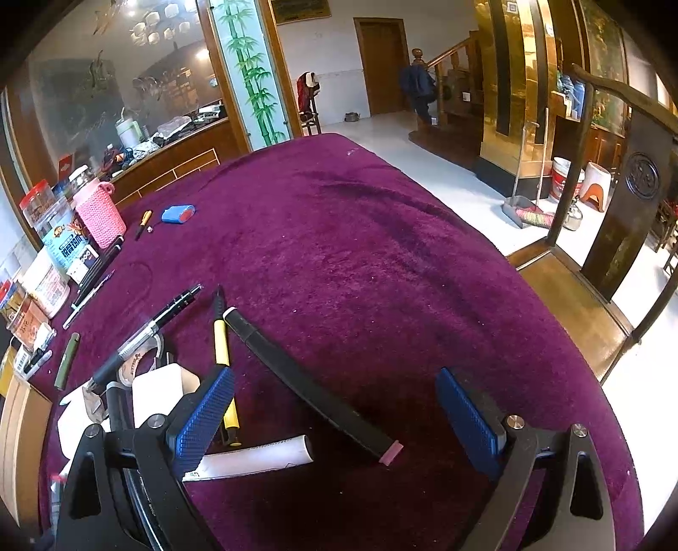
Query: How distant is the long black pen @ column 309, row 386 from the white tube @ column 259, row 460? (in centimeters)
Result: 4.8 cm.
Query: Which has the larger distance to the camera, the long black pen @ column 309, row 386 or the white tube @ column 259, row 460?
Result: The long black pen.
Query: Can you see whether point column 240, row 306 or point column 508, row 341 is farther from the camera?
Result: Point column 240, row 306.
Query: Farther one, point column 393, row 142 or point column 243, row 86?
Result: Point column 393, row 142.
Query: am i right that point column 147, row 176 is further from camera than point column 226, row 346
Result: Yes.
